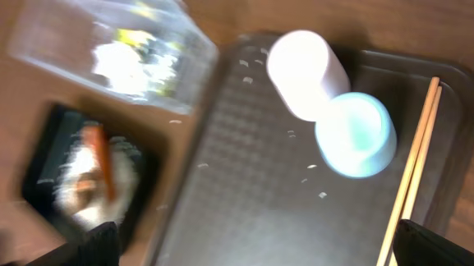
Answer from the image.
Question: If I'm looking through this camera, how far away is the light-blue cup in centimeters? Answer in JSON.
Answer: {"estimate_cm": 20.5}

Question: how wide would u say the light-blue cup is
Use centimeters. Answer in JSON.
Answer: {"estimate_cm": 5.7}

